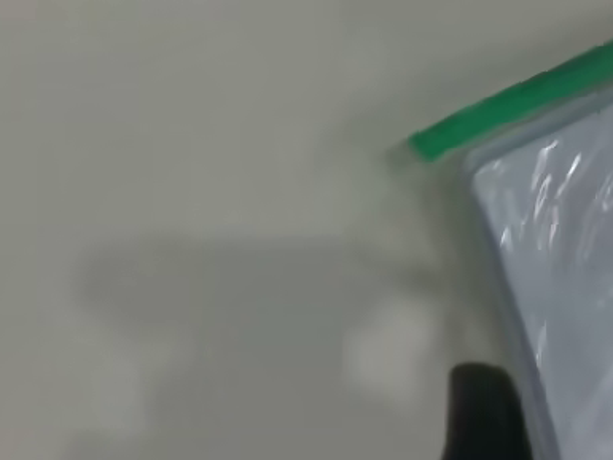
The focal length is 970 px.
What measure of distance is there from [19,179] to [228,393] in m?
0.088

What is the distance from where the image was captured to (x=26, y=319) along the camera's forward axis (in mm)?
289

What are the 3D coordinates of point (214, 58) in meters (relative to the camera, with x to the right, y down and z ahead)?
(-0.028, -0.052, 0.297)

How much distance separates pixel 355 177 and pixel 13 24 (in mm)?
111

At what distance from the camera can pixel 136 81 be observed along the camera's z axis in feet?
0.965

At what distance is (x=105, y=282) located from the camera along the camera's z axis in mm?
291

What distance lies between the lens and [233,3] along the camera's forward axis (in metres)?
0.298

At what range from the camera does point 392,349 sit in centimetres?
29.4

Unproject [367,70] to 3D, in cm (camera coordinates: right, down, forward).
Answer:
(1.9, -4.9, 29.9)

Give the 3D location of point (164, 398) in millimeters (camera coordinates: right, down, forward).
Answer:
(-41, 50, 291)

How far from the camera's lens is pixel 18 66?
0.292 meters

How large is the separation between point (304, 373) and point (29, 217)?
0.093 metres

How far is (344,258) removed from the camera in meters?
0.295

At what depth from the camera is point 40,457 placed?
0.944ft

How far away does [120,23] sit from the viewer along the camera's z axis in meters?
0.295

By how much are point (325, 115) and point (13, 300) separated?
0.106 metres

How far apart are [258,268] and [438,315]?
5.7cm
